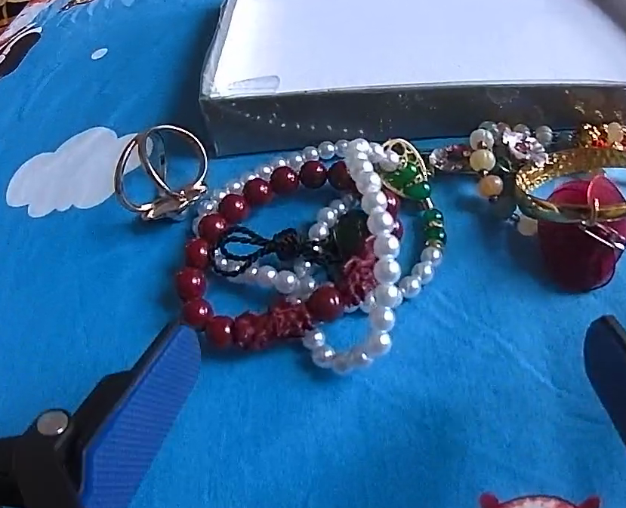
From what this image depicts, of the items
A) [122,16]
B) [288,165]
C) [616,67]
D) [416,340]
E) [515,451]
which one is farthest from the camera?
[122,16]

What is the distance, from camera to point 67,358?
15.7 cm

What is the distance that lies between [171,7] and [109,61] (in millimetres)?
77

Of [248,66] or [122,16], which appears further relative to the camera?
[122,16]

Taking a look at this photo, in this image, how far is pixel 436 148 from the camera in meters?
0.19

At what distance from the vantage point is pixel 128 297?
170 millimetres

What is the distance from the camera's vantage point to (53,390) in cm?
15.0

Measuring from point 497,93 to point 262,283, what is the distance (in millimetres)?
123

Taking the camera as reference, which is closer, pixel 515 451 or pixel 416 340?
pixel 515 451

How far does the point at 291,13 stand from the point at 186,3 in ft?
0.32

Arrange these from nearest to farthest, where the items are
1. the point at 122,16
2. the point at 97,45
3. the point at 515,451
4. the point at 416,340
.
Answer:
the point at 515,451
the point at 416,340
the point at 97,45
the point at 122,16

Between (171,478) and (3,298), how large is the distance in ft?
0.37

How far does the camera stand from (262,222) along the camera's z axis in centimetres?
18.3

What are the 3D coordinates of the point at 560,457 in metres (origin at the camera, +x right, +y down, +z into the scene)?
(0.073, 0.066, 0.120)

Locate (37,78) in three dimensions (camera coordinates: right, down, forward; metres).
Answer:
(-0.204, -0.115, 0.275)

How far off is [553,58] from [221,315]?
0.23 meters

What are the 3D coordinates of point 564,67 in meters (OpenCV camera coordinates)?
(0.144, -0.107, 0.225)

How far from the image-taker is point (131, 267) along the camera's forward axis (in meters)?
0.18

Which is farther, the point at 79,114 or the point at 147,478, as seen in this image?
the point at 79,114

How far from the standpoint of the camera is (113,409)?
0.262 feet

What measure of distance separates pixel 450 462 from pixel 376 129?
0.449 feet

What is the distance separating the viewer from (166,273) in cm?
17.5

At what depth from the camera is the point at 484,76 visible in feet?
0.73
